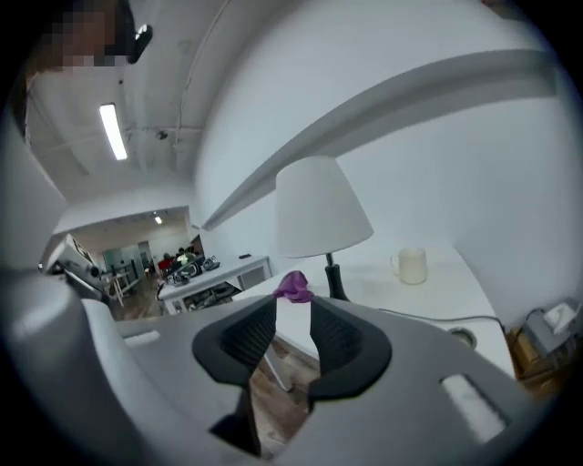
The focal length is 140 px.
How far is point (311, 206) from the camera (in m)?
0.234
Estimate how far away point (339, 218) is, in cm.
22.3
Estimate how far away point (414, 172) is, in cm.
45.1
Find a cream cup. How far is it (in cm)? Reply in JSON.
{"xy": [411, 266], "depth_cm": 30.3}
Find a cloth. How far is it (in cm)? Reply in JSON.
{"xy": [291, 285], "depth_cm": 45.1}
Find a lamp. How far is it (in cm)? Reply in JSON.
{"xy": [322, 207], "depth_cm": 22.9}
